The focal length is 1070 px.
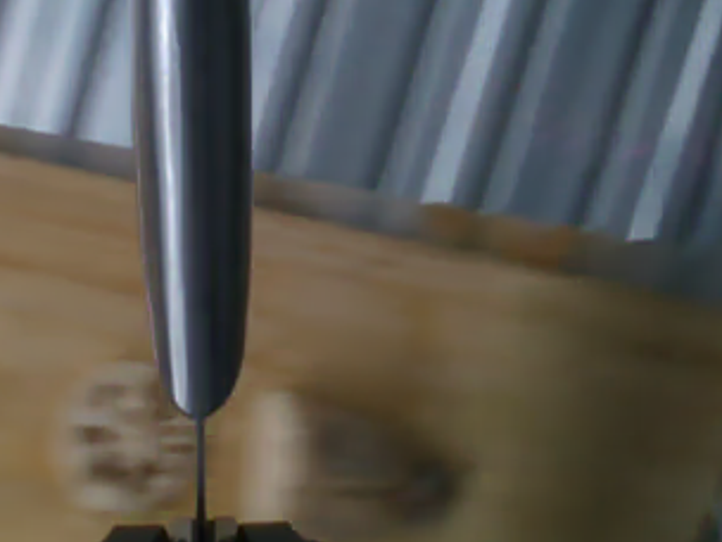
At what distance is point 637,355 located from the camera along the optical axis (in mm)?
417

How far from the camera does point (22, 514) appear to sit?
1.295 feet

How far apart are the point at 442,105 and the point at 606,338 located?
106 millimetres

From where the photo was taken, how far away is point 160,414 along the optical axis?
0.387 meters

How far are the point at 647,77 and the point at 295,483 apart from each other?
20.5cm

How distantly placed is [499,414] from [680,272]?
0.091m

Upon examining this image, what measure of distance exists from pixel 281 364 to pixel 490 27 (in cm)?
15.1

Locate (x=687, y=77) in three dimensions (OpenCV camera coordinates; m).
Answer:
(0.123, -0.074, 0.428)

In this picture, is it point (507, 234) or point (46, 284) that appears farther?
point (507, 234)

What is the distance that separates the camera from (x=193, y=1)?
138mm

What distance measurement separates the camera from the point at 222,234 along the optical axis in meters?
0.150

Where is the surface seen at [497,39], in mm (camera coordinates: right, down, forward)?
(52, -88, 418)

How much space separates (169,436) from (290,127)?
12.6cm

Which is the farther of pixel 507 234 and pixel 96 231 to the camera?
pixel 507 234

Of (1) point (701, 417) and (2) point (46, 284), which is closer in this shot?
(2) point (46, 284)

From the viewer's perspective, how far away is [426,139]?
1.372 feet

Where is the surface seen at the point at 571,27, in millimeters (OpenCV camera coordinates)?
(79, -93, 421)

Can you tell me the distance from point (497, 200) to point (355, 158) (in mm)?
57

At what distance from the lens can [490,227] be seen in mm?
422

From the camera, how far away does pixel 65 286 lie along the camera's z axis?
38.9cm

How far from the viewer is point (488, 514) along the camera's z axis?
1.364 ft
